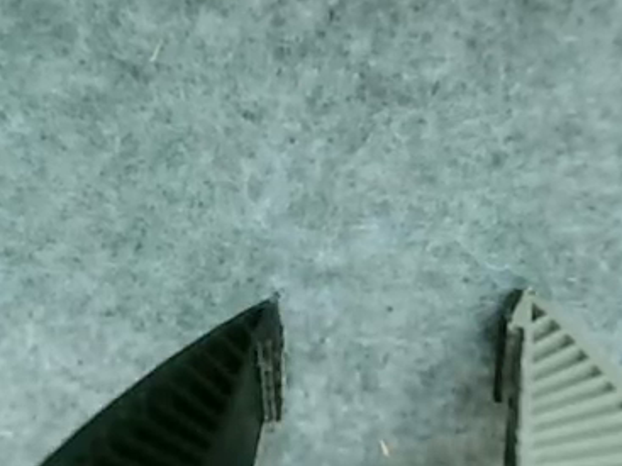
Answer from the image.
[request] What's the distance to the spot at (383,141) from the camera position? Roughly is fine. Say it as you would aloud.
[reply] One hundred forty-four millimetres.
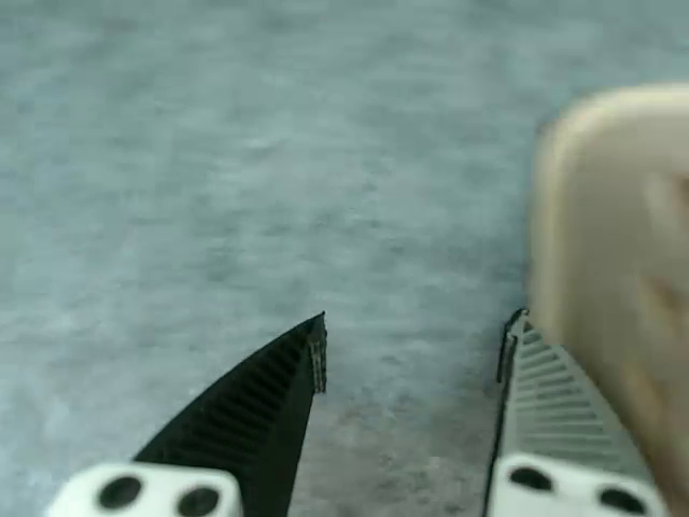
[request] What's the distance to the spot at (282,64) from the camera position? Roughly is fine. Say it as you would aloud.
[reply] One hundred ten millimetres.
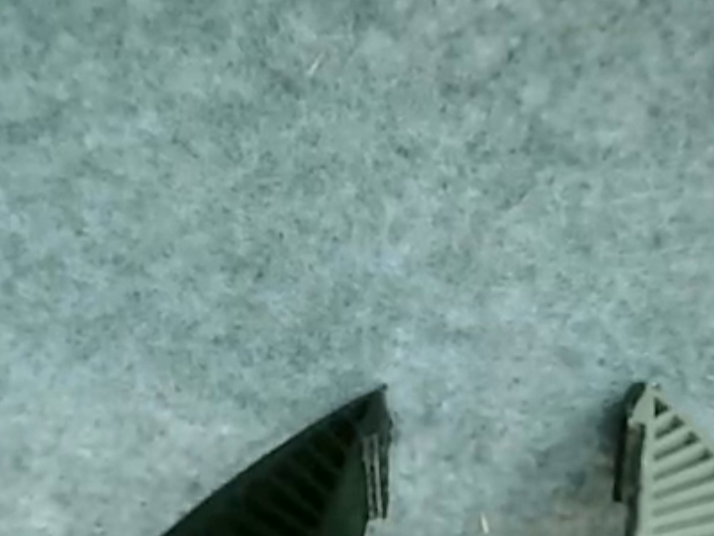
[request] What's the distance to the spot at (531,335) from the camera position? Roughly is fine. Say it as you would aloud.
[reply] One hundred thirty-two millimetres.
